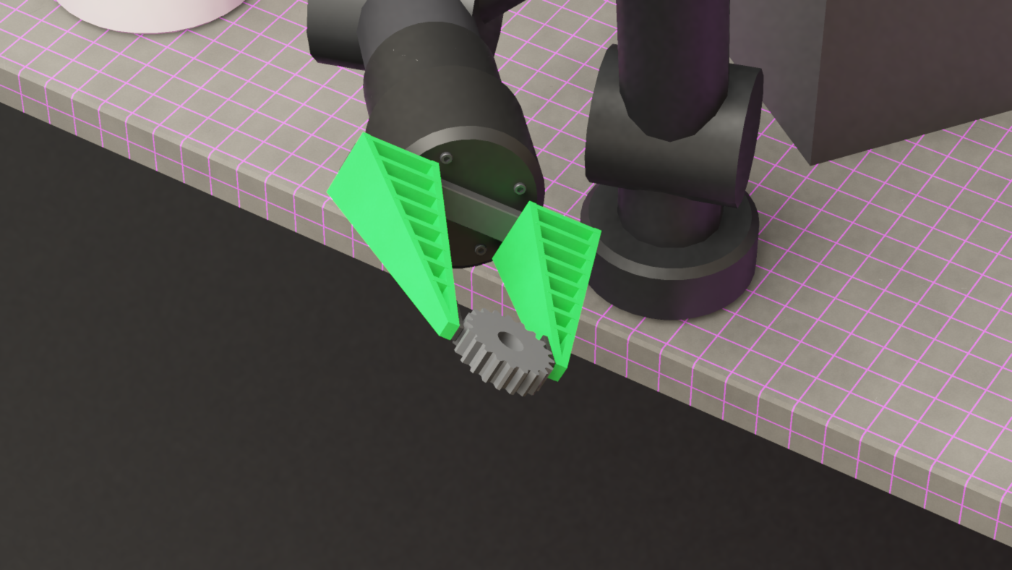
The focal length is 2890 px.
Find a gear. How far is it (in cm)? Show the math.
Pixel: (504, 352)
Edge pixels: (464, 326), (545, 380)
Apparent size = √((545 - 464)² + (380 - 326)²) = 97 px
Physical size ≈ 3.6 cm
Depth = focal length × physical size / apparent size = 2890 × 3.6 / 97 = 107.3 cm
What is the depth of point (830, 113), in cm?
150.2
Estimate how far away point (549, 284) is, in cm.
111.1
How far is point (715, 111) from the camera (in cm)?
136.3
